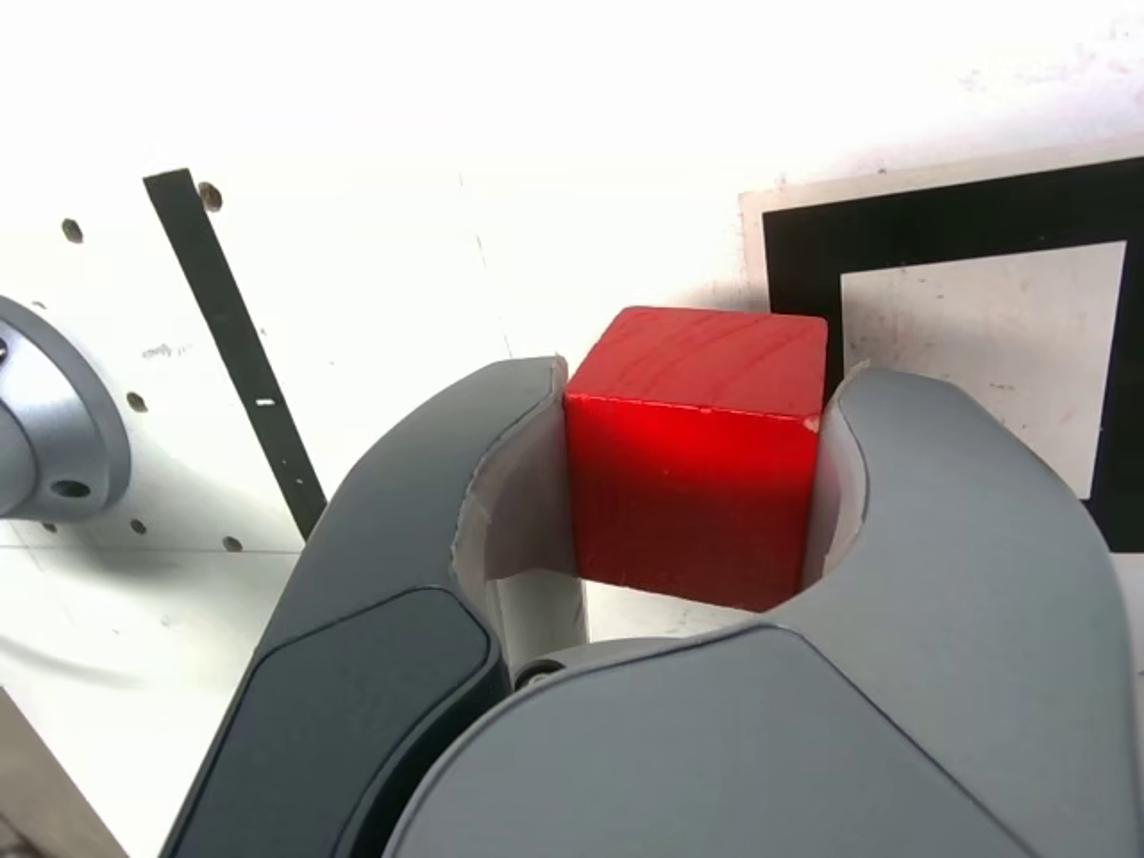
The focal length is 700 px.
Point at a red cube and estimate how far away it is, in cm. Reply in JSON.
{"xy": [692, 406], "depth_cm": 10.3}
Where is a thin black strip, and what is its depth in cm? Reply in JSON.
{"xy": [172, 192], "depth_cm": 22.4}
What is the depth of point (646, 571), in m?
0.119
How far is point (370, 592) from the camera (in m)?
0.075
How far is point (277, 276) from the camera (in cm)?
22.8
